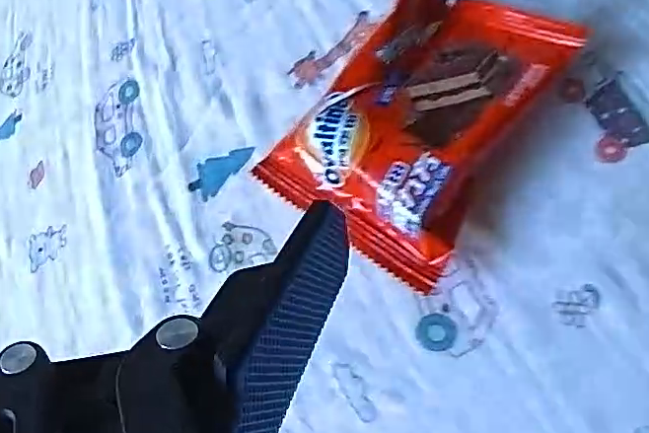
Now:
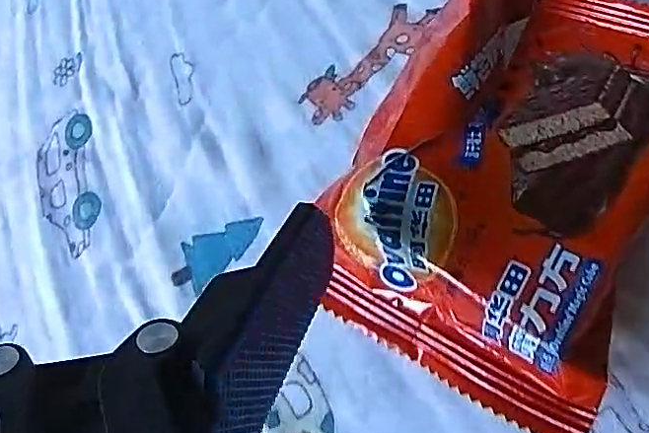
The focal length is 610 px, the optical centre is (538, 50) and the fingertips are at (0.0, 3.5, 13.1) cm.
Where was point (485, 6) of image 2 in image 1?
[407, 8]
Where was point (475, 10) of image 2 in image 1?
[399, 10]
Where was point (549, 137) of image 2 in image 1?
[437, 92]
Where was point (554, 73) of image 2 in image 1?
[450, 54]
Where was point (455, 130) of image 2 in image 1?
[377, 85]
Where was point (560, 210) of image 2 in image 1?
[434, 133]
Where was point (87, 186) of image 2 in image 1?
[132, 129]
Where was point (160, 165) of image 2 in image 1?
[187, 115]
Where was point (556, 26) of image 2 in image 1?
[459, 25]
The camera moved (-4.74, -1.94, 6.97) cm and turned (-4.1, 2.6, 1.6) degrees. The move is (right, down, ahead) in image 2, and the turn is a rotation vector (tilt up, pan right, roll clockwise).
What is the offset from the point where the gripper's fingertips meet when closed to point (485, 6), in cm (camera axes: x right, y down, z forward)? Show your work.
Match in image 1: (407, 8)
Lens distortion: small
Corrected for the turn = (407, 8) rotated by (4.1, -2.6, -1.6) degrees = (375, -33)
Parallax in x = 375 - 485 = -110 px
Pixels from centre = 375 - 538 = -163 px
Depth = (focal length * move right - pixels from centre * move ahead) / parallax = (610 * (-4.74) - (-163) * 6.97) / (-110) = (-2891.4 - (-1136.11)) / (-110) = -1755.29 / (-110) = 16.0 cm
Right of the camera = (x - centre x) * depth / focal length = (485 - 538) * 16.0 / 610 = -1.4 cm
Down from the camera = (y - centre y) * depth / focal length = (6 - 50) * 16.0 / 610 = -1.2 cm
Offset = (right, down, depth) - fingertips = (-1.4, -1.2, 16.0) - (0.0, 3.5, 13.1) = (-1.4, -4.7, 2.9) cm
Between the fingers? no
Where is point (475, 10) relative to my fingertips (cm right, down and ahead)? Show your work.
Match in image 1: (399, 10)
Lens distortion: small
Corrected for the turn = (399, 10) rotated by (4.1, -2.6, -1.6) degrees = (367, -30)
Parallax in x = 367 - 475 = -108 px
Pixels from centre = 367 - 538 = -171 px
Depth = (focal length * move right - pixels from centre * move ahead) / parallax = (610 * (-4.74) - (-171) * 6.97) / (-108) = (-2891.4 - (-1191.87)) / (-108) = -1699.53 / (-108) = 15.7 cm
Right of the camera = (x - centre x) * depth / focal length = (475 - 538) * 15.7 / 610 = -1.6 cm
Down from the camera = (y - centre y) * depth / focal length = (10 - 50) * 15.7 / 610 = -1.0 cm
Offset = (right, down, depth) - fingertips = (-1.6, -1.0, 15.7) - (0.0, 3.5, 13.1) = (-1.6, -4.5, 2.6) cm
Between the fingers? no
